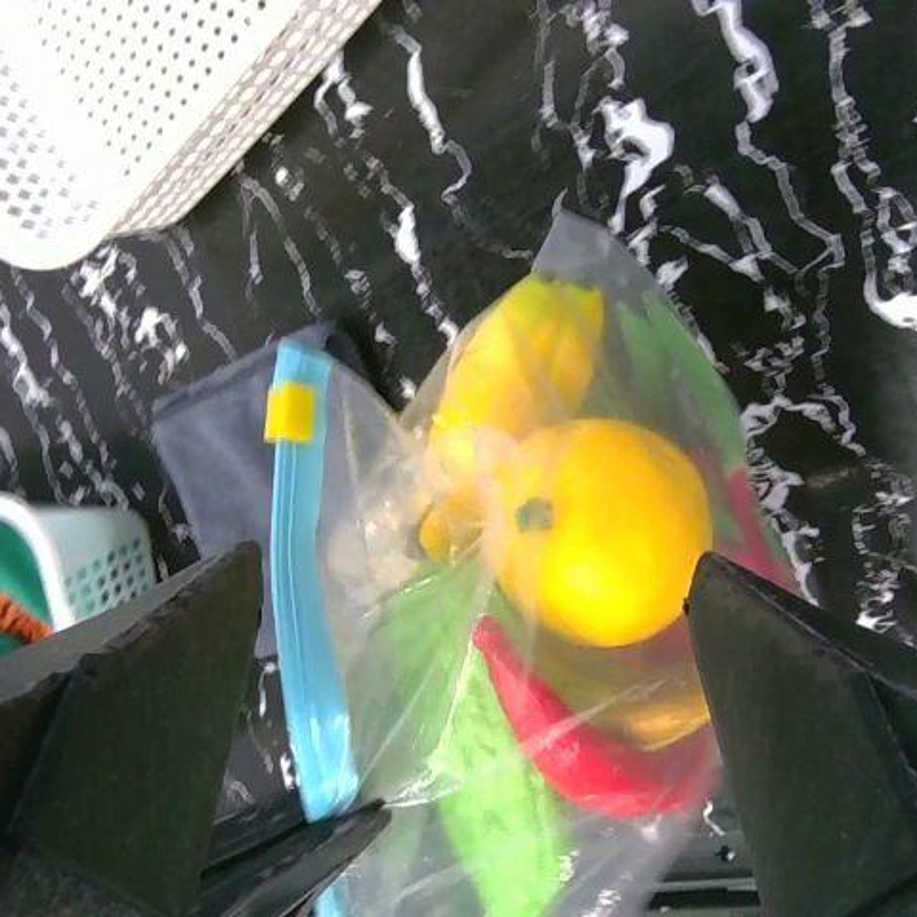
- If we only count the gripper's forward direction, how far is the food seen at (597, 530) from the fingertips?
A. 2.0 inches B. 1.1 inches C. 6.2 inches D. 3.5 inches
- A
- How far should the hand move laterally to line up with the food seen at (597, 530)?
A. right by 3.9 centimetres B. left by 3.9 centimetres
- A
